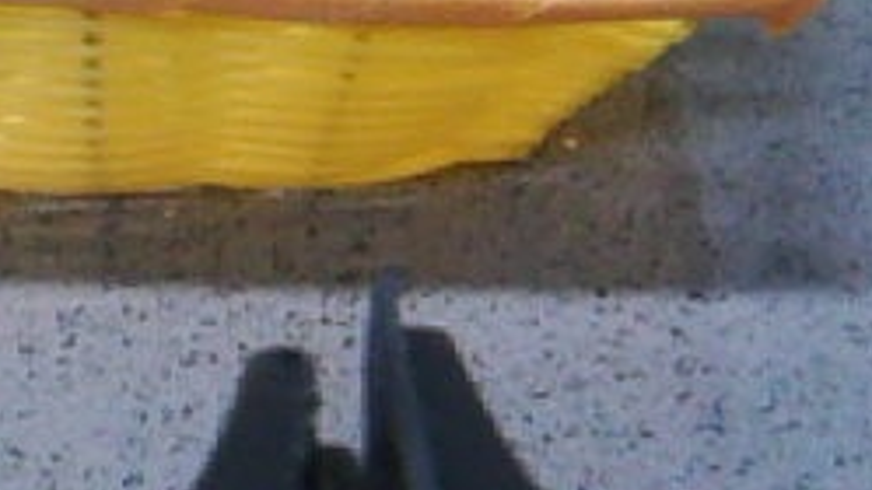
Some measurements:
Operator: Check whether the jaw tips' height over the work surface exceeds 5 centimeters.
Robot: Yep.
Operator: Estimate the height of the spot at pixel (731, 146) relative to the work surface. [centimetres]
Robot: 0.0 centimeters.
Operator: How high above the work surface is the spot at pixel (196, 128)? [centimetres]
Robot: 2.1 centimeters.
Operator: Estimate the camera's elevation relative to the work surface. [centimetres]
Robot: 16.3 centimeters.
